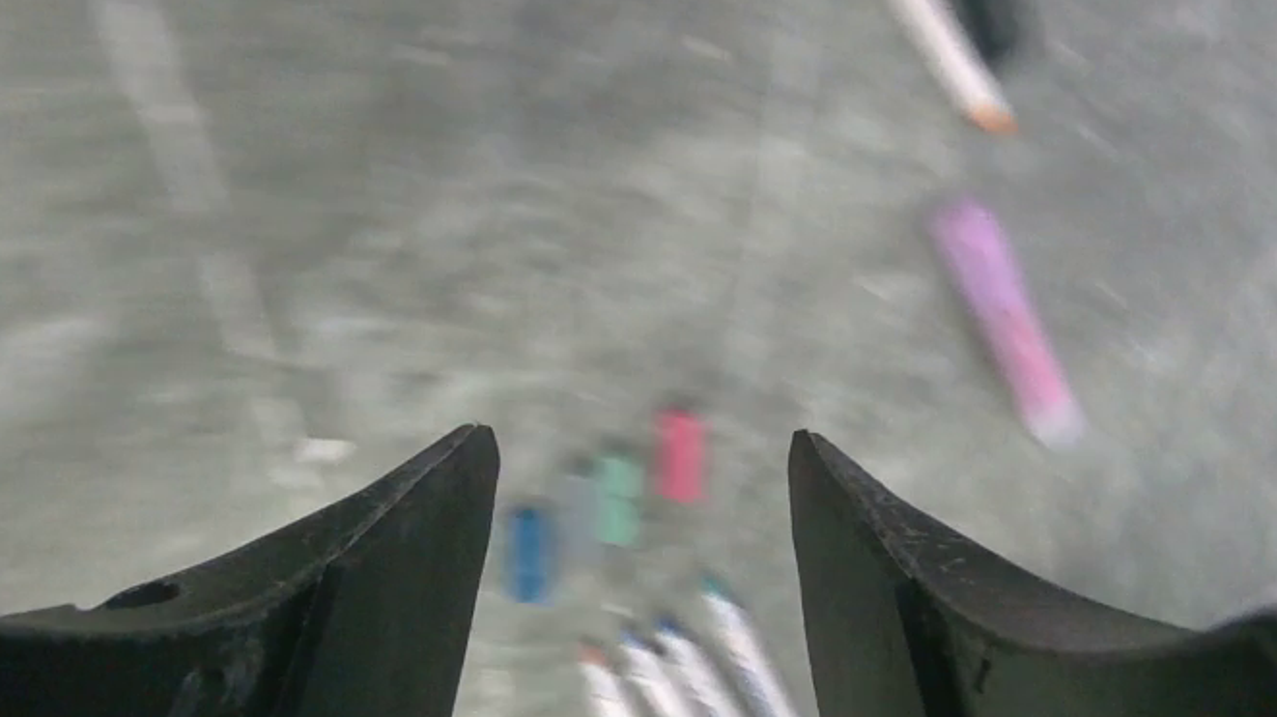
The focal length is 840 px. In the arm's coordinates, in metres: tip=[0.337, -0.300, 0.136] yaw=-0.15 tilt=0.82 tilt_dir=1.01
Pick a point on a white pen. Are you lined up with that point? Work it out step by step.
White pen: at (692, 663)
Where the gripper would land, going straight down: (499, 340)
Gap right in the picture ≈ 0.069 m
Gap up in the picture ≈ -0.127 m
Picture right, in the arm's axes = (cos(yaw), sin(yaw)) = (cos(-0.15), sin(-0.15)) = (0.989, -0.149)
Picture up, in the arm's axes = (-sin(yaw), cos(yaw)) = (0.149, 0.989)
Move = gap right × picture right + gap up × picture up = 0.069 × (0.989, -0.149) + (-0.127) × (0.149, 0.989) = (0.049, -0.136) m
Goal = tip + move = (0.337, -0.300) + (0.049, -0.136) = (0.386, -0.436) m
Distance to move = √(0.049² + (-0.136)²) = 0.145 m
Lined up (within 0.02 m)? 0.145 ≥ 0.02, so no
